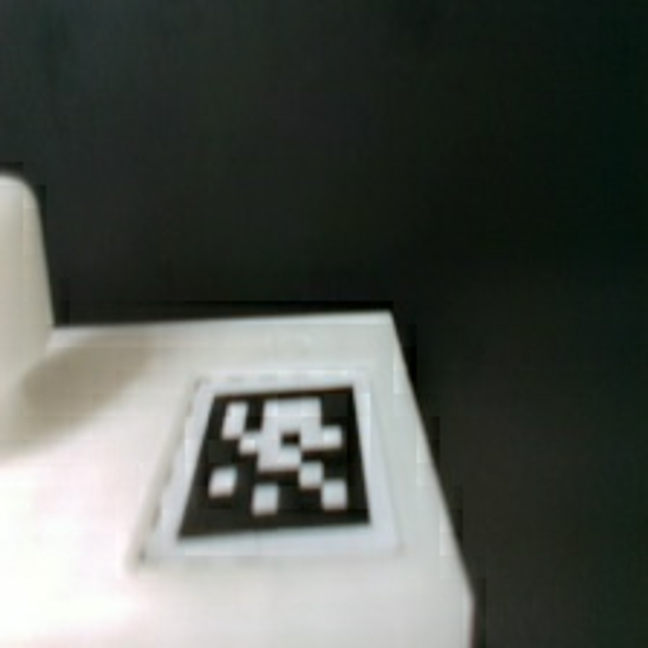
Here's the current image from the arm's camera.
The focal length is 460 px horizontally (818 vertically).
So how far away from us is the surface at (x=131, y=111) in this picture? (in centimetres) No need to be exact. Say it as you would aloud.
nine centimetres

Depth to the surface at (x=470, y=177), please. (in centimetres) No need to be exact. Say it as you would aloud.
nine centimetres

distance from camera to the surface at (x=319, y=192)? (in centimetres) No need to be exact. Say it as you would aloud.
nine centimetres

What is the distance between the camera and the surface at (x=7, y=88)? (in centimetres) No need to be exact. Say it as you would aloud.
nine centimetres

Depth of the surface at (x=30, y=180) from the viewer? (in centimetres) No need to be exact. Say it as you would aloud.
nine centimetres

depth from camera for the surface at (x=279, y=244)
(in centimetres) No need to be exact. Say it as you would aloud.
nine centimetres

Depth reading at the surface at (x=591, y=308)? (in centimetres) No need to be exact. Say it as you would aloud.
nine centimetres

